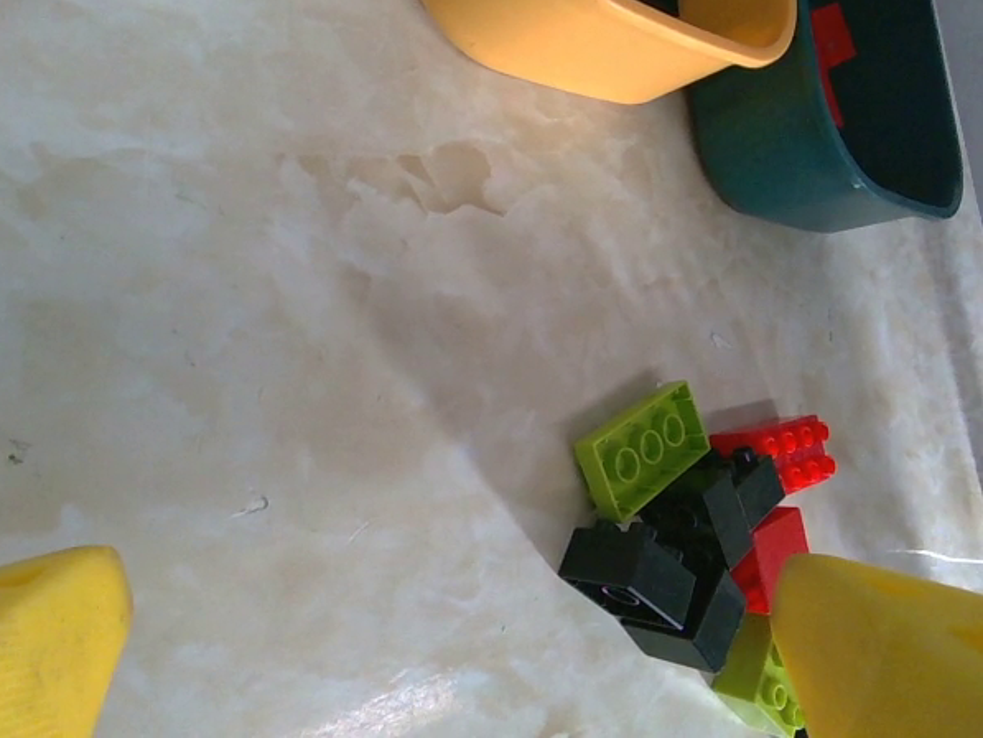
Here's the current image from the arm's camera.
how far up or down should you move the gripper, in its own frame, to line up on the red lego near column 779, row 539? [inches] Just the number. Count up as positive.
-4.2
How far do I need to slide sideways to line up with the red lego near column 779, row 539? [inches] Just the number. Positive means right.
+5.1
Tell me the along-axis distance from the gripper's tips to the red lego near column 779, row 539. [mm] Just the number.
127
